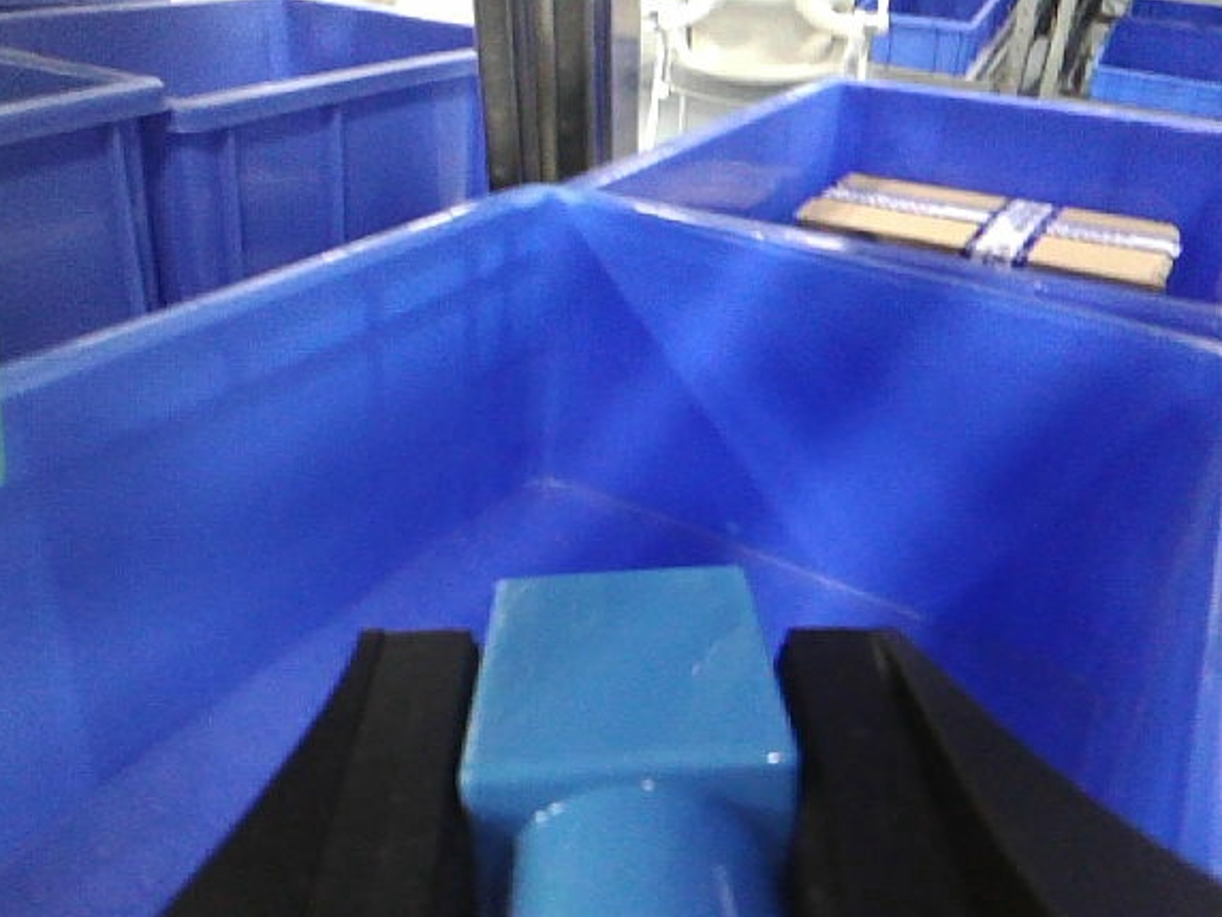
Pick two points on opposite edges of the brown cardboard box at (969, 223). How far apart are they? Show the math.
Real size ~ 23.6 cm
Edge pixels: (817, 198), (1174, 258)
Size in pixels = sqrt((1174 - 817)**2 + (258 - 198)**2) = 362 px
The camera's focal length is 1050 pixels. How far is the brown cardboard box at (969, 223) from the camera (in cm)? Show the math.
Distance from the camera = focal length * real size / size in pixels = 1050 * 23.6 / 362 = 68.5 cm
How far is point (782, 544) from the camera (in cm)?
49.9
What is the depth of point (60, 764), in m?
0.340
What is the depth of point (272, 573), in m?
0.398
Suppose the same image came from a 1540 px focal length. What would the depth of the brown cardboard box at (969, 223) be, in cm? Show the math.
Distance from the camera = focal length * real size / size in pixels = 1540 * 23.6 / 362 = 100.4 cm
